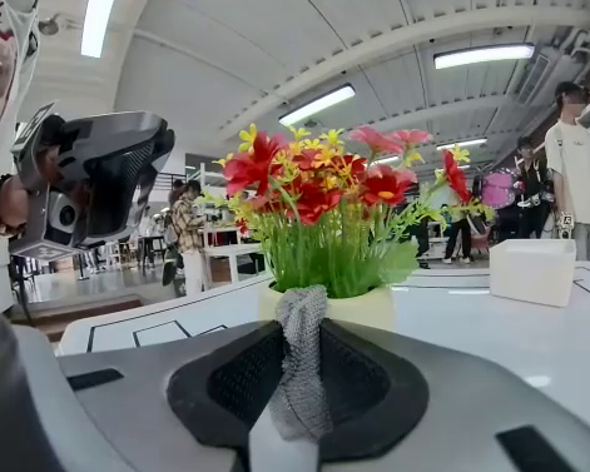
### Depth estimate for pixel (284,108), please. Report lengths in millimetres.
Approximately 2824 mm

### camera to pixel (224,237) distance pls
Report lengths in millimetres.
Approximately 3819 mm

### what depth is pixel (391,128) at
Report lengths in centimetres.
Approximately 323.5 cm

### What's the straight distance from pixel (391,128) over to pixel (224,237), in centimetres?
Approximately 409.9 cm

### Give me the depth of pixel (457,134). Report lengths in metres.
Approximately 3.488 m

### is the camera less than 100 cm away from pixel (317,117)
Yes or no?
No

